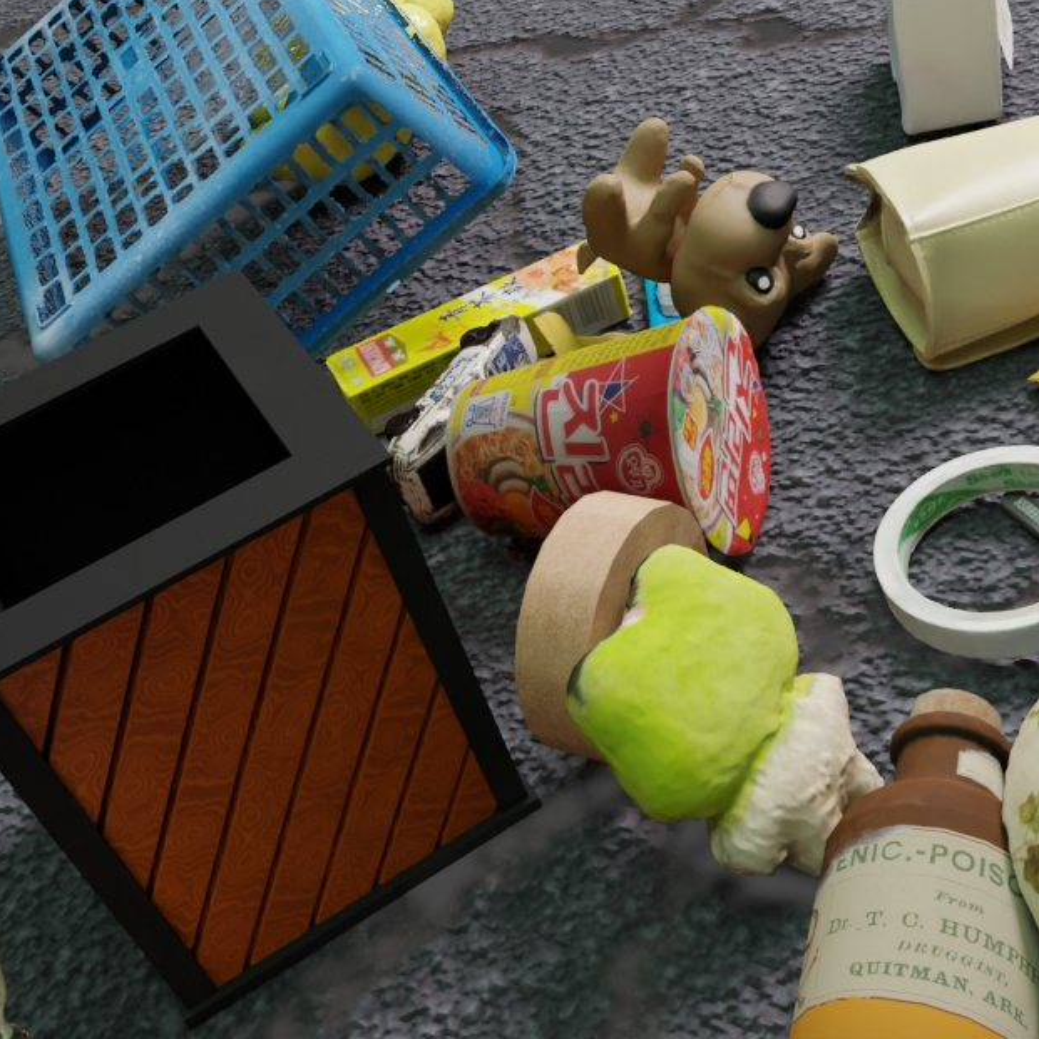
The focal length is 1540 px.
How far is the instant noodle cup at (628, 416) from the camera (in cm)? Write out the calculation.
Edge pixels: (444, 439), (771, 439)
Real span ~ 13.4 cm
Span in pixels = 771 - 444 = 327 px
Distance = focal length * real span / span in pixels = 1540 * 13.4 / 327 = 63.1 cm
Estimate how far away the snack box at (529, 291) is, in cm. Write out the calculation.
Edge pixels: (347, 396), (618, 273)
Real span ~ 14.7 cm
Span in pixels = sqrt((618 - 347)**2 + (396 - 273)**2) = 298 px
Distance = focal length * real span / span in pixels = 1540 * 14.7 / 298 = 76.0 cm
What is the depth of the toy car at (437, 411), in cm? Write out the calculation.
Edge pixels: (518, 315), (410, 515)
Real span ~ 10.2 cm
Span in pixels = sqrt((518 - 410)**2 + (515 - 315)**2) = 227 px
Distance = focal length * real span / span in pixels = 1540 * 10.2 / 227 = 69.2 cm
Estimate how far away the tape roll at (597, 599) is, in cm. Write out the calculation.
Edge pixels: (663, 500), (537, 740)
Real span ~ 9.6 cm
Span in pixels = sqrt((663 - 537)**2 + (740 - 500)**2) = 271 px
Distance = focal length * real span / span in pixels = 1540 * 9.6 / 271 = 54.6 cm
